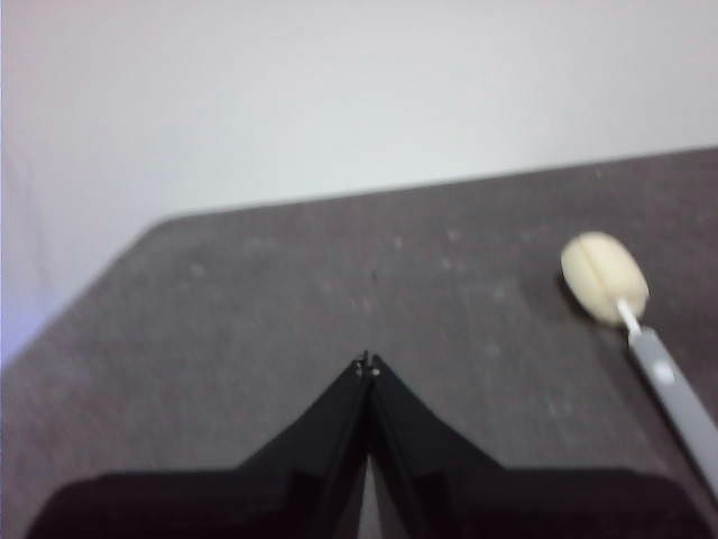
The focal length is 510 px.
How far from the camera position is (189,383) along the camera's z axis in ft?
1.37

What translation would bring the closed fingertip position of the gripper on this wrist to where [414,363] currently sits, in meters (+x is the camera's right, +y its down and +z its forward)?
(0.036, 0.044, 0.277)

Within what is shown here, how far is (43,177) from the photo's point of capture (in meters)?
0.78

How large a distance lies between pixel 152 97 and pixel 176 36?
0.09 meters

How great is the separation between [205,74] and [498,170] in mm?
444

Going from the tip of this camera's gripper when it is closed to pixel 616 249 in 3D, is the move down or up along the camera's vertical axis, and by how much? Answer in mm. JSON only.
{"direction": "up", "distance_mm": 46}

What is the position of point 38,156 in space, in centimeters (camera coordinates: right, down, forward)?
(-49.0, -16.9, 76.2)

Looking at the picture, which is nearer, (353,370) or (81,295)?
(353,370)

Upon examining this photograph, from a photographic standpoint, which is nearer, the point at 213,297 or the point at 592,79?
the point at 213,297

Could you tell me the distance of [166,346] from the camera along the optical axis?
1.546 feet

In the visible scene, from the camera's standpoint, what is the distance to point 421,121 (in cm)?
73.8

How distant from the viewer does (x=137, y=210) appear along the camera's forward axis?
798 mm

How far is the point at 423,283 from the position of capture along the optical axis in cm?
51.2

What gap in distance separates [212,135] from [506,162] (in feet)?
1.43

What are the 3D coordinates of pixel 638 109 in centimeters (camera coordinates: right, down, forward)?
(38.7, -23.0, 73.2)

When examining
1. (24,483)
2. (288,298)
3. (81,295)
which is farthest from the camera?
(81,295)

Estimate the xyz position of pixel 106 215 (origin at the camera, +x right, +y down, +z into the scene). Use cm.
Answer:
(-40.9, -8.6, 80.1)

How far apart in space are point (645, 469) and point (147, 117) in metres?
0.73

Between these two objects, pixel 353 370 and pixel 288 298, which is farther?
pixel 288 298

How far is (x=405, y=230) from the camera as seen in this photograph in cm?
63.8

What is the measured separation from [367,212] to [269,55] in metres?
0.25

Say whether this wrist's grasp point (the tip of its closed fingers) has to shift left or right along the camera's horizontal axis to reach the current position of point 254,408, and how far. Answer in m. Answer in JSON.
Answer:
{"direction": "left", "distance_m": 0.085}

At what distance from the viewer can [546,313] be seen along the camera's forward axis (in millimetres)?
437

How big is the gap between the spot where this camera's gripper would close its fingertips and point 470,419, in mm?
237

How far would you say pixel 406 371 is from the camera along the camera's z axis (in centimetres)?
39.3

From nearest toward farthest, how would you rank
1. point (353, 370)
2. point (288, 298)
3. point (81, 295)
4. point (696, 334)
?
point (353, 370) → point (696, 334) → point (288, 298) → point (81, 295)

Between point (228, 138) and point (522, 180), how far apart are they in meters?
0.43
